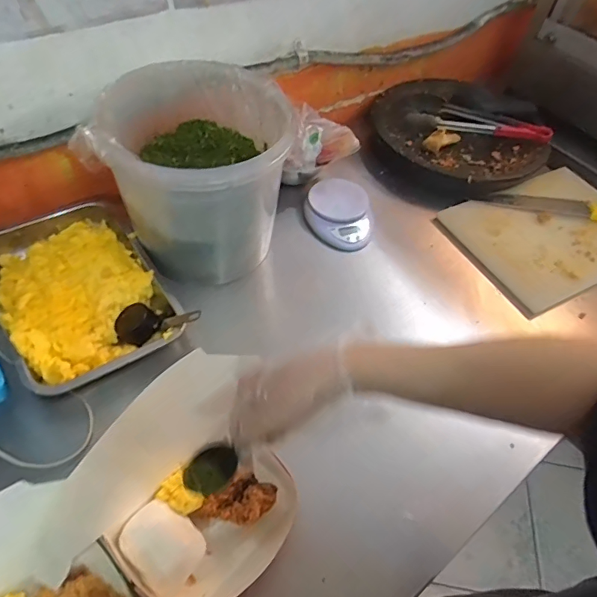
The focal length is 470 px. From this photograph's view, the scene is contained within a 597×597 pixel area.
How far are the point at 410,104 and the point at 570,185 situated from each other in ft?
1.204

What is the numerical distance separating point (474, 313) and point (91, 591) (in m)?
0.684

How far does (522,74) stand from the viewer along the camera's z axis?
43.15 inches

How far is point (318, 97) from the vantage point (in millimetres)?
985

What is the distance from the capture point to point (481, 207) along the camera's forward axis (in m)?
0.858

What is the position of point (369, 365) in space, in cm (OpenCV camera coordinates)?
(6.0, 5.7, 39.8)

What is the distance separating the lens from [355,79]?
975mm

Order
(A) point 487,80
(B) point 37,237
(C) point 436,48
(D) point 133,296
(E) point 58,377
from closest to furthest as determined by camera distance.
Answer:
(E) point 58,377 → (D) point 133,296 → (B) point 37,237 → (C) point 436,48 → (A) point 487,80

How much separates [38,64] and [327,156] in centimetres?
45.0

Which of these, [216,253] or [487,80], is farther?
[487,80]

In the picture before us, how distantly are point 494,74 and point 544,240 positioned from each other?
0.593 meters

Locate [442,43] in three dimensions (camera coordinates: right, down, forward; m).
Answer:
(0.320, -0.570, 1.053)

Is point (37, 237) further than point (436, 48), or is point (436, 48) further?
point (436, 48)

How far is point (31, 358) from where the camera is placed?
0.581 meters

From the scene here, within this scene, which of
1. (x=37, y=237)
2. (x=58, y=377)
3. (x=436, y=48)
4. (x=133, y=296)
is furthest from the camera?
(x=436, y=48)

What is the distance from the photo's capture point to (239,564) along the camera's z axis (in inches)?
19.82

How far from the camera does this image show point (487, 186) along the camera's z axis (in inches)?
33.50

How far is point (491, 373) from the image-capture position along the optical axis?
37.6cm

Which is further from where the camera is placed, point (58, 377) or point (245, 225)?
point (245, 225)

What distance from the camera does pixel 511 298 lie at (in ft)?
2.478

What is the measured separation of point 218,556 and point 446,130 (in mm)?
853

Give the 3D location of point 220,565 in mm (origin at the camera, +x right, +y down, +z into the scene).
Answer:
(-85, 289, 500)

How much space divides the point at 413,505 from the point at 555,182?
2.246 ft
